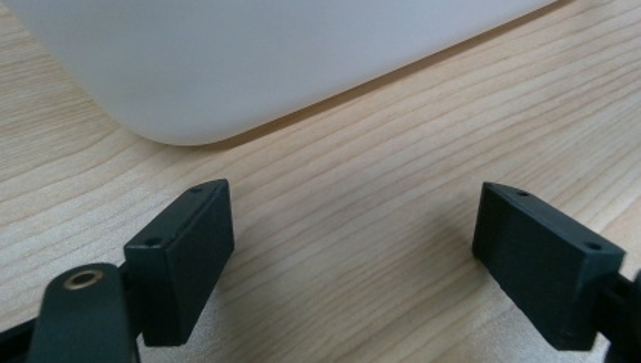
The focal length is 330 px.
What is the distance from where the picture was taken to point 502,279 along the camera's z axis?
0.268 ft

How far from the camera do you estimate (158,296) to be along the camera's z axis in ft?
0.20

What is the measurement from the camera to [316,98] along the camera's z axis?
12.1 centimetres

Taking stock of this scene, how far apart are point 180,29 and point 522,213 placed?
0.09 metres

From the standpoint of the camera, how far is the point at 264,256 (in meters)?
0.11

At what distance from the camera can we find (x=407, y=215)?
113 mm

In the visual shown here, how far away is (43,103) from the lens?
134 millimetres

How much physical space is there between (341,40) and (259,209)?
0.06 m

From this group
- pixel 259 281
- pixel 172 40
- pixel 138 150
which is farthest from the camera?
pixel 138 150

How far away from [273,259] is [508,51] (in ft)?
0.45

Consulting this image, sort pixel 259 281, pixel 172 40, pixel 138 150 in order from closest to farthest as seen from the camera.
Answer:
pixel 172 40 < pixel 259 281 < pixel 138 150

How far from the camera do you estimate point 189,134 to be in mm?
108

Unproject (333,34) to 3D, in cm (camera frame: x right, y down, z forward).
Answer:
(0.4, -4.5, 10.1)

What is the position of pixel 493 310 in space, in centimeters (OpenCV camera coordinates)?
(5.1, 3.8, 9.8)

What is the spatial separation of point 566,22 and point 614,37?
21mm

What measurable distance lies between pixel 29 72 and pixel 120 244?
0.10 meters

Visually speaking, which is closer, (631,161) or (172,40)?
(172,40)

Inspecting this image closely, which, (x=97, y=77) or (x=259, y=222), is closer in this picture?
(x=97, y=77)

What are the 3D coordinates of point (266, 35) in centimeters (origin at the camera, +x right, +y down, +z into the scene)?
(-1.5, -4.0, 9.1)

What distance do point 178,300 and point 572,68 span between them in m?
0.17

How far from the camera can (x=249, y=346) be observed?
0.09 meters

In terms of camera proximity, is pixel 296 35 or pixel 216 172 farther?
pixel 216 172

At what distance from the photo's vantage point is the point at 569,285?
6.2cm
